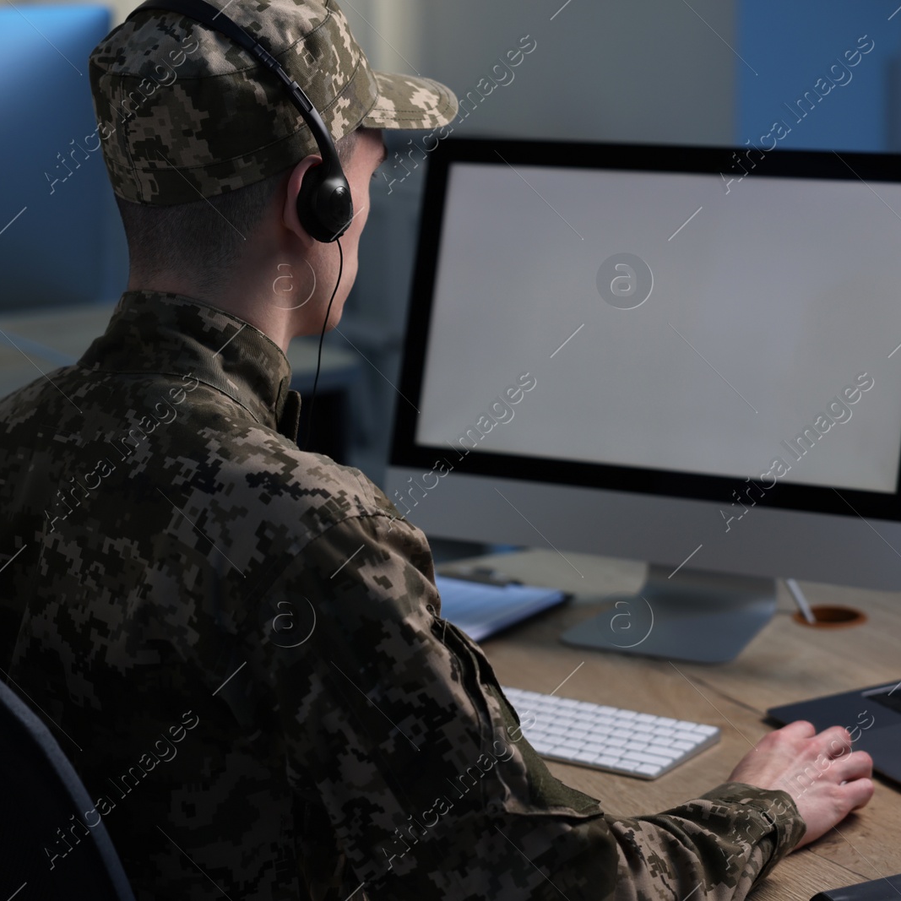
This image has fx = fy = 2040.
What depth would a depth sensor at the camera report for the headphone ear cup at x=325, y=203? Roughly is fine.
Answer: ~1.7 m
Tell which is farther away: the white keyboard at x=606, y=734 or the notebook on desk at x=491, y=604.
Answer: The notebook on desk
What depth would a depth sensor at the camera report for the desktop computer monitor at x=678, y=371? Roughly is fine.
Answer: ~2.2 m
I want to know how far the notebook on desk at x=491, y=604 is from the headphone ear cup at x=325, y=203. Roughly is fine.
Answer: ~0.7 m
